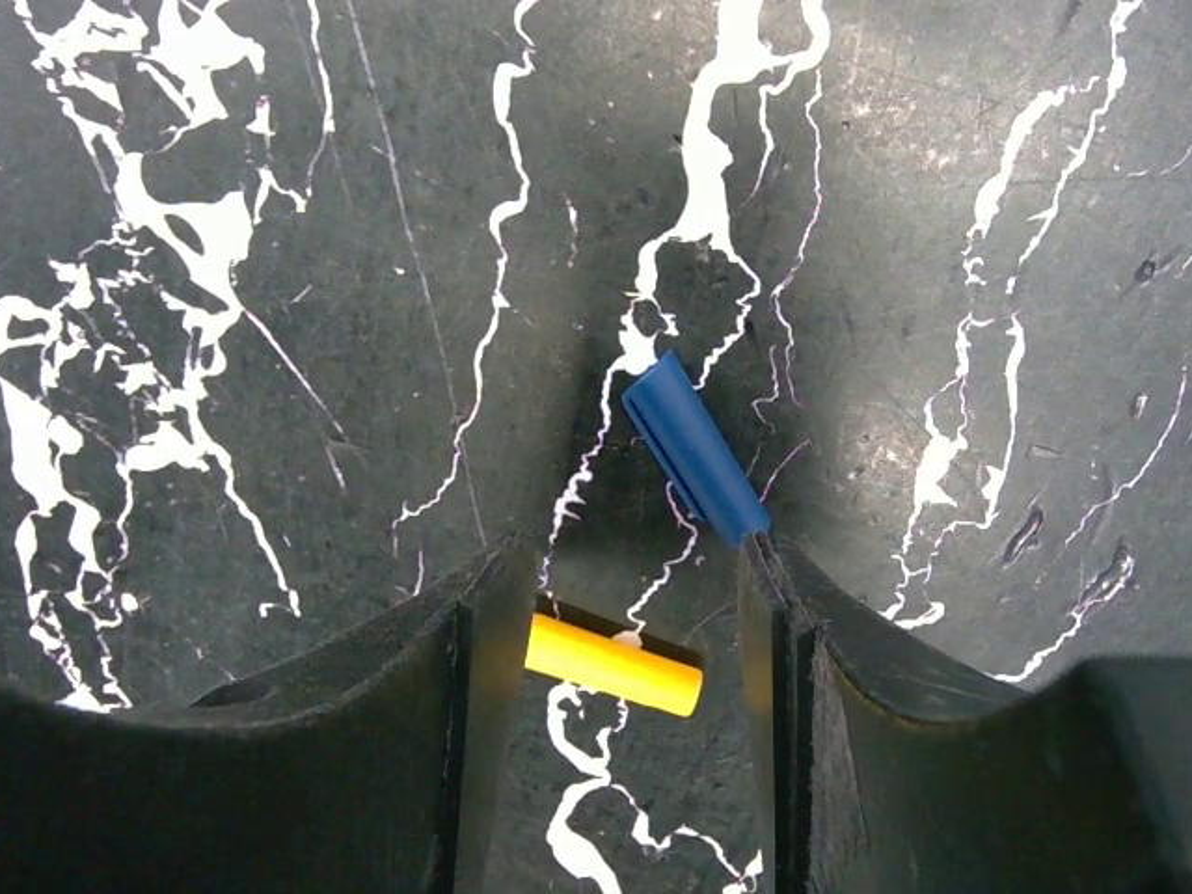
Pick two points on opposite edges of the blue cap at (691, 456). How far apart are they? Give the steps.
Physical span: about 1.4 cm
Edges: (665, 473), (722, 438)
Apparent span = sqrt((722 - 665)^2 + (473 - 438)^2) = 67 px
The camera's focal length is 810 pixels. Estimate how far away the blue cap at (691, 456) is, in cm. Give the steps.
Distance = focal length * physical span / apparent span = 810 * 1.4 / 67 = 16.9 cm
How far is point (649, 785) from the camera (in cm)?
20.2
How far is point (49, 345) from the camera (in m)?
0.171
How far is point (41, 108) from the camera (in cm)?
15.3
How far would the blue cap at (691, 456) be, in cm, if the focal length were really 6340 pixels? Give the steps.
Distance = focal length * physical span / apparent span = 6340 * 1.4 / 67 = 132.5 cm
